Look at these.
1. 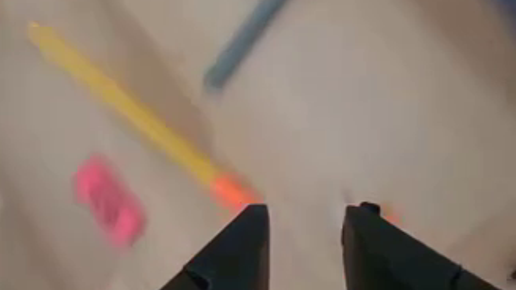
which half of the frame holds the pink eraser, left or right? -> left
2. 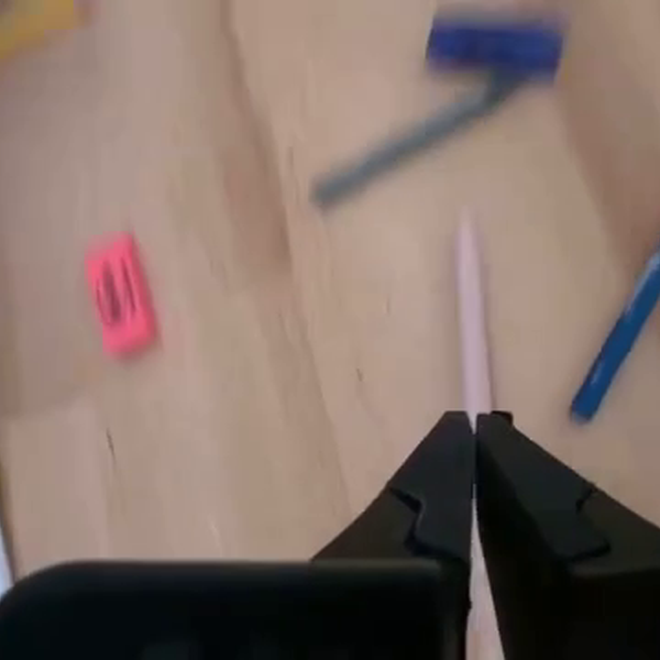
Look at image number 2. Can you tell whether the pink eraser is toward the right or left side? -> left
